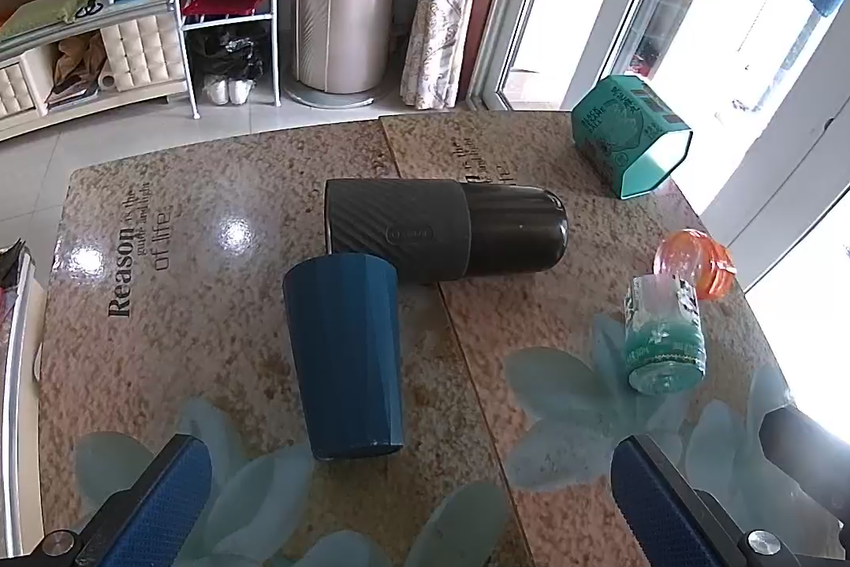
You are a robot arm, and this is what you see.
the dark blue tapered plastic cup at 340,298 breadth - 6cm
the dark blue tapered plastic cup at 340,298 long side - 12cm
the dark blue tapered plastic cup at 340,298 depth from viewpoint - 28cm
